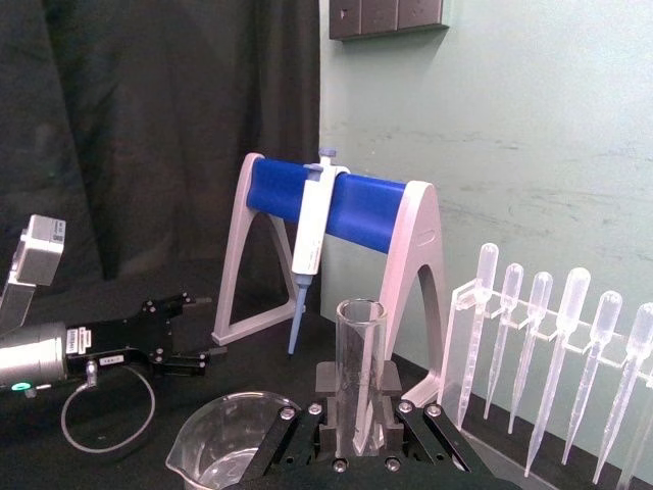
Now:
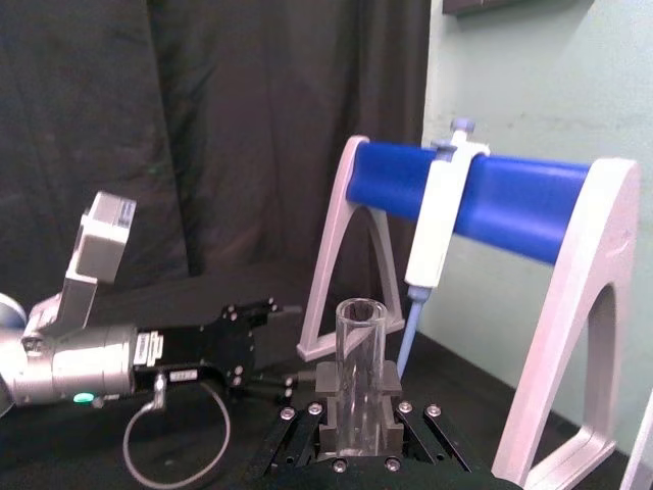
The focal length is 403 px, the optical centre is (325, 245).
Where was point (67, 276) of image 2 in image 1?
[9, 283]
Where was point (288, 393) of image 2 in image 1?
[201, 365]
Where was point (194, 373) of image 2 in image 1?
[120, 357]
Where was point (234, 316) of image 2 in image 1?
[153, 309]
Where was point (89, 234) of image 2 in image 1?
[30, 248]
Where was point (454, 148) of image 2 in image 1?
[321, 170]
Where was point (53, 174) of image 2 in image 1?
out of view
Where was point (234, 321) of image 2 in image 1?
[153, 312]
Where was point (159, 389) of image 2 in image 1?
[91, 372]
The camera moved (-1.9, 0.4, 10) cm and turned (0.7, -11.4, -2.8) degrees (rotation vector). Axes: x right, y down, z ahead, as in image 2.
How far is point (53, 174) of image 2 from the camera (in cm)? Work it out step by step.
In image 1: out of view, so can't triangulate
Depth ≈ 60.4 cm
